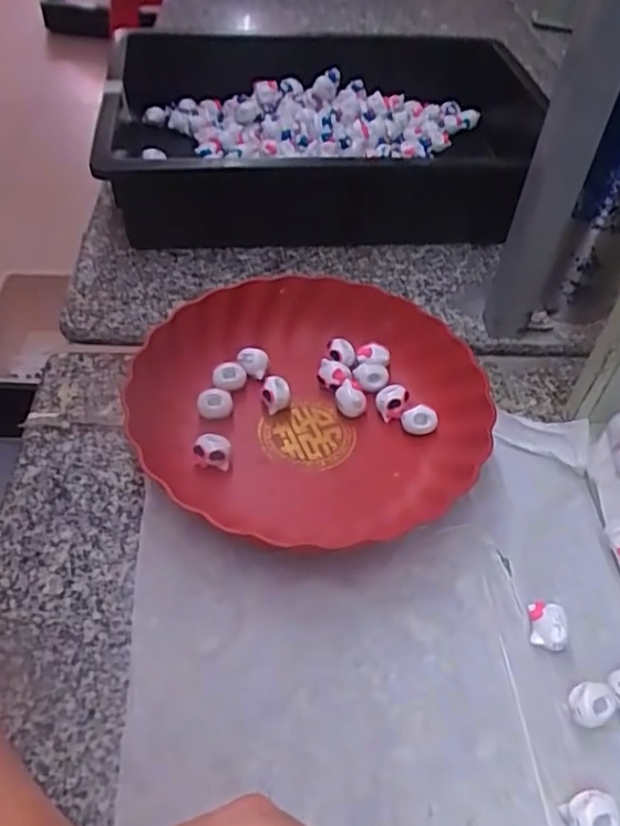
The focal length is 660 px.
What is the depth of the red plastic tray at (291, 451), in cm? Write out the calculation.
Endpoints: (124, 412), (495, 412)
Physical size ≈ 26.7 cm
Size in the image = 495 - 124 = 371 px
Depth = focal length · physical size / size in the image = 660 · 26.7 / 371 = 47.5 cm
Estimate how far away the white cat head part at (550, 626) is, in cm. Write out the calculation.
Endpoints: (552, 602), (552, 652)
Physical size ≈ 2.9 cm
Size in the image = 652 - 602 = 50 px
Depth = focal length · physical size / size in the image = 660 · 2.9 / 50 = 38.3 cm
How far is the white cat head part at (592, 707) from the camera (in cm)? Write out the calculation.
Endpoints: (567, 704), (617, 704)
Physical size ≈ 2.7 cm
Size in the image = 617 - 567 = 50 px
Depth = focal length · physical size / size in the image = 660 · 2.7 / 50 = 35.6 cm
